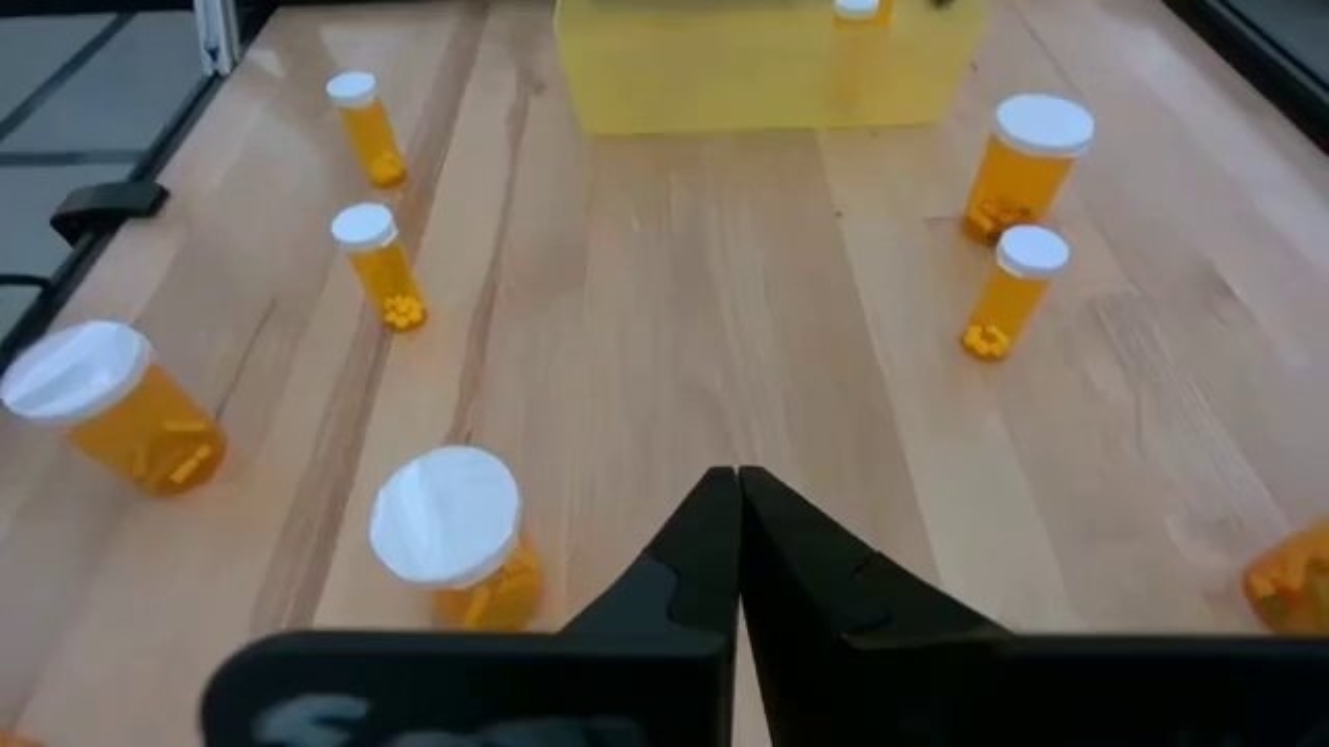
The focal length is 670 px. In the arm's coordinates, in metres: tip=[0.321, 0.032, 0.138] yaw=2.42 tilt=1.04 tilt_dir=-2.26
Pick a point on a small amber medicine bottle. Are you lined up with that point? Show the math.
Small amber medicine bottle: pixel (354, 90)
Going straight down, the gripper lands at: (725, 708)
Offset right in the image ≈ -0.188 m
Offset up in the image ≈ 0.291 m
Image right, in the arm's axes = (cos(yaw), sin(yaw)) = (cos(2.42), sin(2.42)) = (-0.751, 0.661)
Image up, in the arm's axes = (-sin(yaw), cos(yaw)) = (-0.661, -0.751)
Move = offset right · image right + offset up · image up = -0.188 · (-0.751, 0.661) + 0.291 · (-0.661, -0.751) = (-0.051, -0.343) m
Goal = tip + move = (0.321, 0.032) + (-0.051, -0.343) = (0.270, -0.311) m
Distance to move = √((-0.051)² + (-0.343)²) = 0.347 m
Lined up (within 0.02 m)? 0.347 ≥ 0.02, so no
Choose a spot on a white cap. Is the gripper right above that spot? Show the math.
White cap: pixel (79, 370)
Going straight down, the gripper lands at: (725, 708)
Offset right in the image ≈ -0.228 m
Offset up in the image ≈ 0.096 m
Image right, in the arm's axes = (cos(yaw), sin(yaw)) = (cos(2.42), sin(2.42)) = (-0.751, 0.661)
Image up, in the arm's axes = (-sin(yaw), cos(yaw)) = (-0.661, -0.751)
Move = offset right · image right + offset up · image up = -0.228 · (-0.751, 0.661) + 0.096 · (-0.661, -0.751) = (0.108, -0.223) m
Goal = tip + move = (0.321, 0.032) + (0.108, -0.223) = (0.429, -0.191) m
Distance to move = √(0.108² + (-0.223)²) = 0.248 m
Lined up (within 0.02 m)? 0.248 ≥ 0.02, so no
